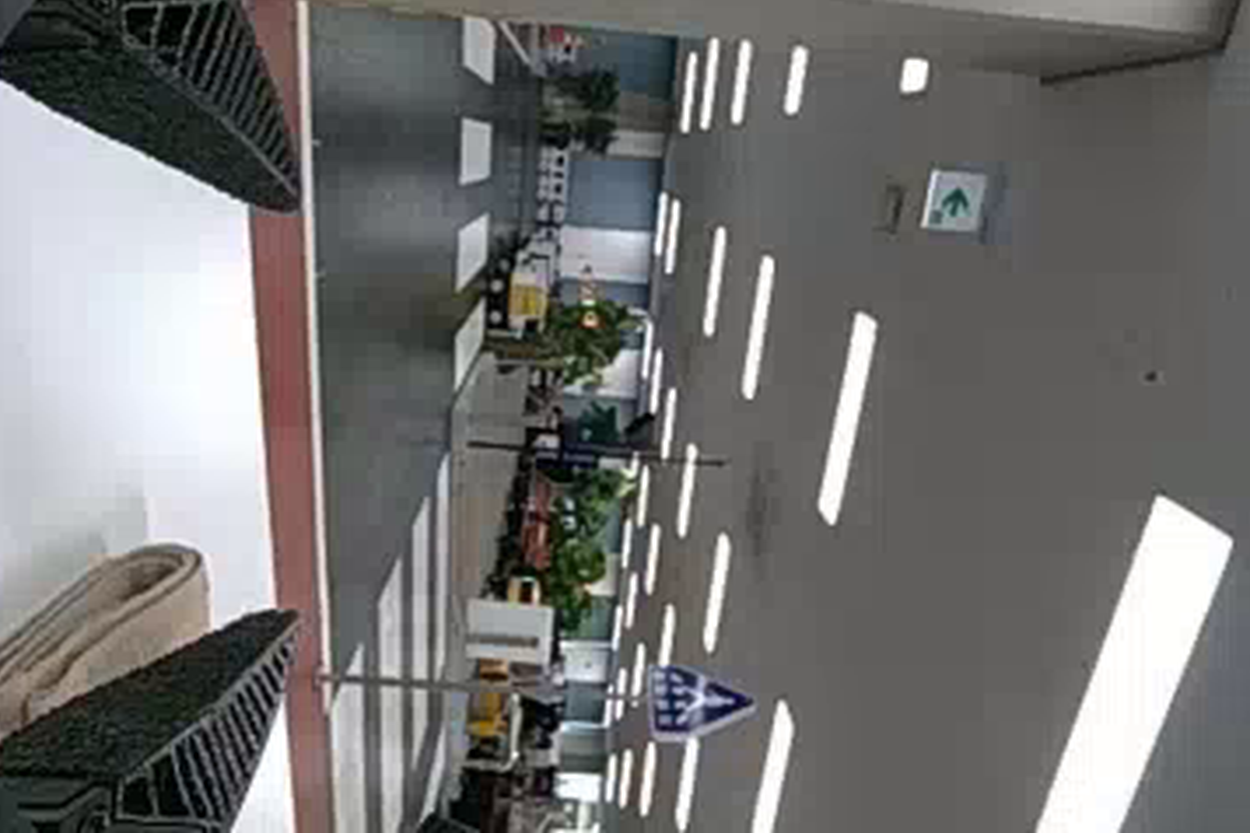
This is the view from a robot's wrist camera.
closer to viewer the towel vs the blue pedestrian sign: The towel.
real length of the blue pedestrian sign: 50 cm.
